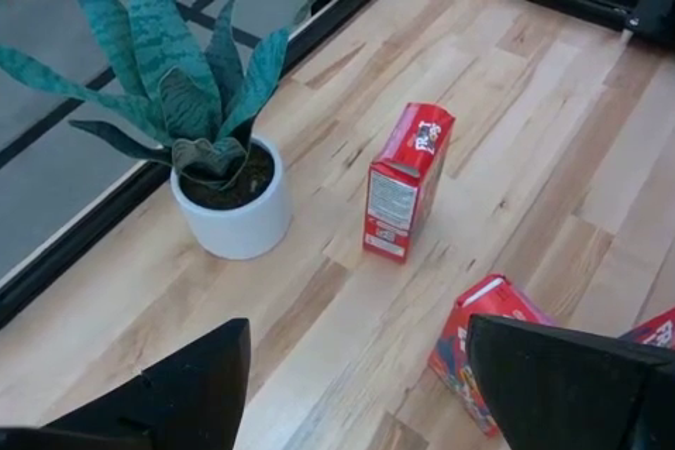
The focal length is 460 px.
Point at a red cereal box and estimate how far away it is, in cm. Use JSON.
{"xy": [406, 167], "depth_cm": 32.5}
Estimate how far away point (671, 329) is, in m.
0.27
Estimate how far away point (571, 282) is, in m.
0.41
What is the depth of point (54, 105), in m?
1.87
